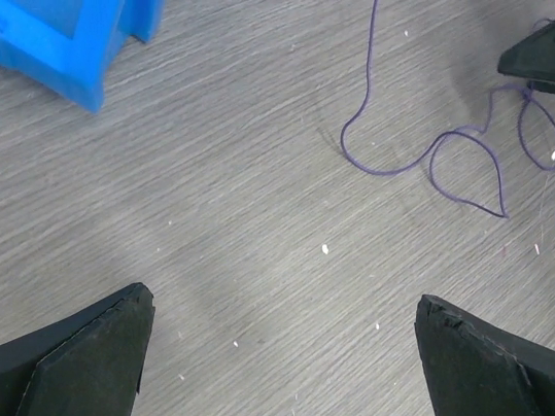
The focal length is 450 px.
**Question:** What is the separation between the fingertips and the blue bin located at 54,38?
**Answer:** 0.146 meters

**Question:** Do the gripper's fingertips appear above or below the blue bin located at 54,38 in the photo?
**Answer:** below

